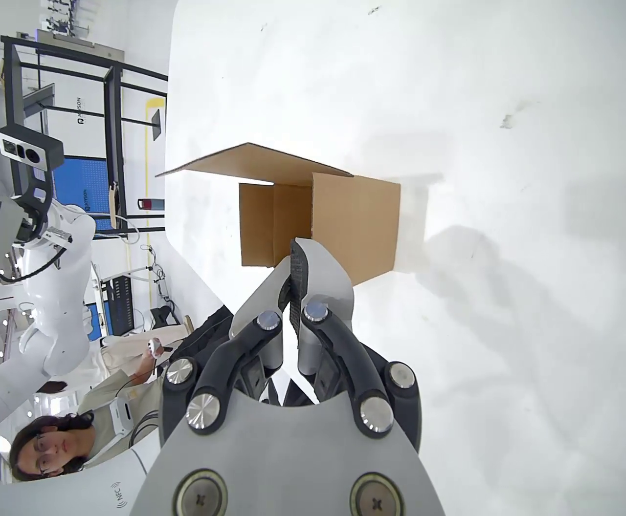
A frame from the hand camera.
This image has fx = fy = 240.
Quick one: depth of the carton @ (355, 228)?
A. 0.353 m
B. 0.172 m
B.
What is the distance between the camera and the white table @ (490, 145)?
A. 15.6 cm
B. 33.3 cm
A.
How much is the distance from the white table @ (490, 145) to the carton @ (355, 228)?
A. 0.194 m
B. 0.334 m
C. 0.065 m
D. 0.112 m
D.
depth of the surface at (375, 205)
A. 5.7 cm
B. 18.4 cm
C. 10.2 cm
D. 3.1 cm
B.
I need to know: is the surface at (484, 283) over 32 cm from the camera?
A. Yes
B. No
B.
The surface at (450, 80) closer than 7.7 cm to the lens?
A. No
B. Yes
A.
